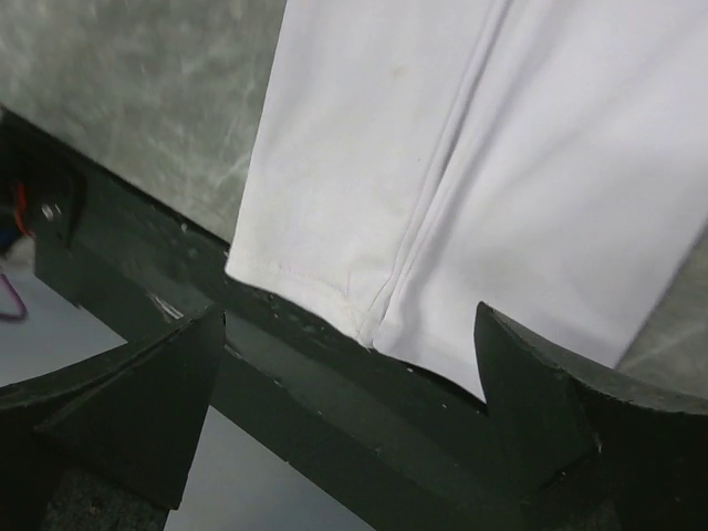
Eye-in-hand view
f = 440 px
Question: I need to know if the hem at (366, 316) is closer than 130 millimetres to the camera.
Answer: No.

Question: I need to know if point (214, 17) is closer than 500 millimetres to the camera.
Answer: Yes.

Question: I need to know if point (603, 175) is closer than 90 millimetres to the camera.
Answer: No.

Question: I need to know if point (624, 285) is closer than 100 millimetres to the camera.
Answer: No.

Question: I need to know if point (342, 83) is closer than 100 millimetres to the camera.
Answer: No.

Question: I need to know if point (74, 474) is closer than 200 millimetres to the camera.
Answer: Yes.

